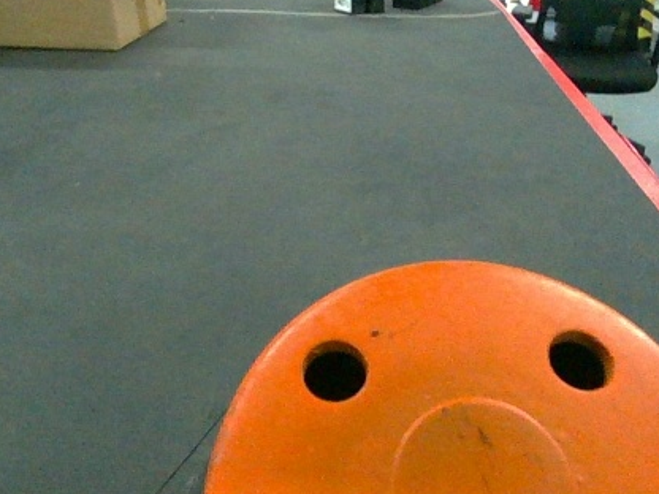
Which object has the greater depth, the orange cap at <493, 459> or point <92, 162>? point <92, 162>
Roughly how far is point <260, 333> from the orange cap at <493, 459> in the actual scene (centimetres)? 41.8 centimetres
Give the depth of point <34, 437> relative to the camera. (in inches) 15.6 inches
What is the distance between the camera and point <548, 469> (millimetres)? 71 millimetres
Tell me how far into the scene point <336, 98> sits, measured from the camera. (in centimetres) 94.9 centimetres
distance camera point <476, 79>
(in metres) 1.039 metres
